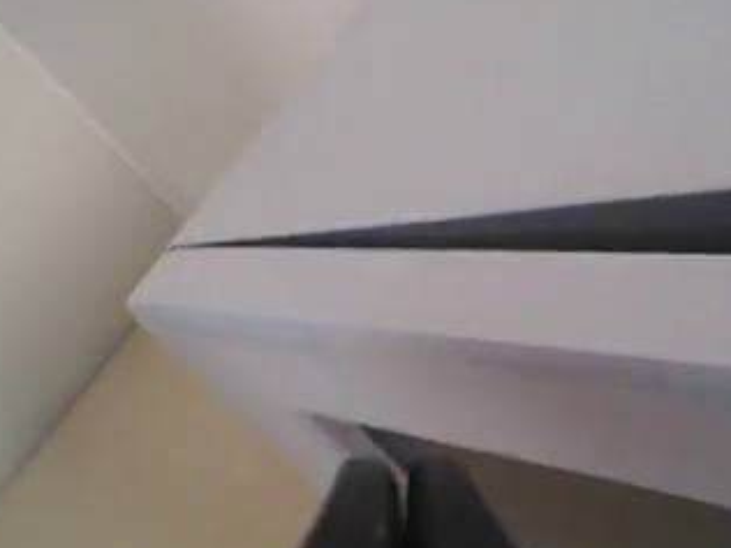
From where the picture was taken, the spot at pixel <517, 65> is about 36 centimetres away.
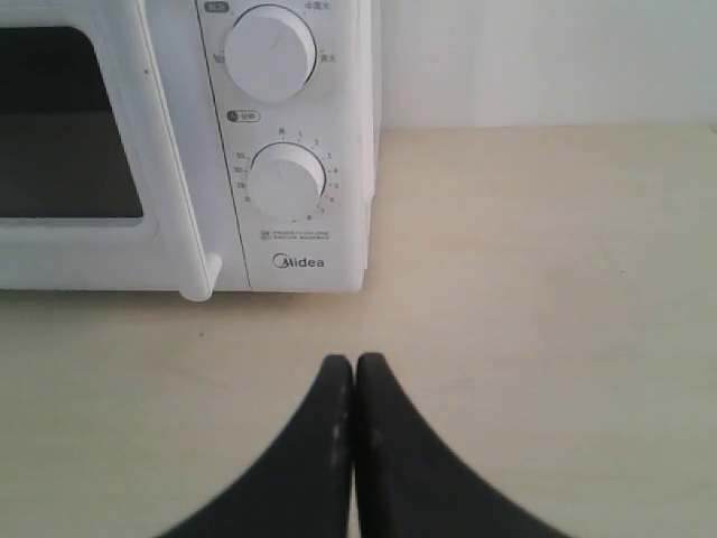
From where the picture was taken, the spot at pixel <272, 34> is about 28 centimetres away.
